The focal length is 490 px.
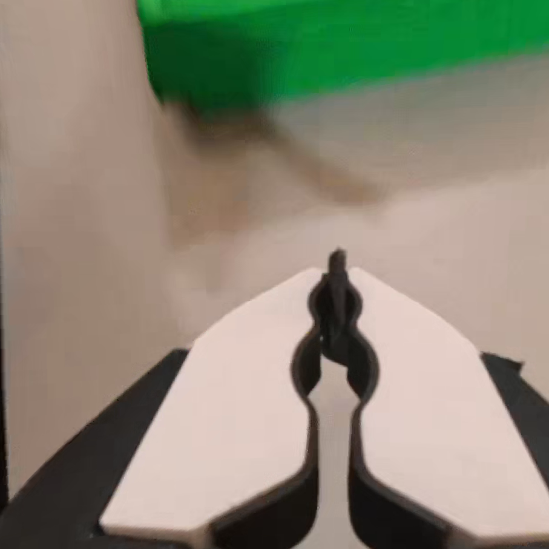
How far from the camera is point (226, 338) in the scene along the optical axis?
10.2cm

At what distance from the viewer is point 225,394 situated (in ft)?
0.28

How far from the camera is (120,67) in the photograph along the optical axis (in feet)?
1.20

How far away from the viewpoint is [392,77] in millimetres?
336

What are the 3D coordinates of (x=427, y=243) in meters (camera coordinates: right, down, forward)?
(0.099, -0.019, 0.299)

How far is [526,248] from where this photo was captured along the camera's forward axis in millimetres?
289

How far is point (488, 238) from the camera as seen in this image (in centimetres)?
29.5

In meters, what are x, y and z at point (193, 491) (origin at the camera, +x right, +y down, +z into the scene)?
(-0.011, 0.031, 0.070)

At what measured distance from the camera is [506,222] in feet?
0.97

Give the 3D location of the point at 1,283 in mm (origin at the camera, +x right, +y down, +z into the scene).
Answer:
(-164, 7, 328)

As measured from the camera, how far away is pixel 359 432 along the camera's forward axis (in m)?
0.08

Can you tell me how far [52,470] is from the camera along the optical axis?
0.07 meters
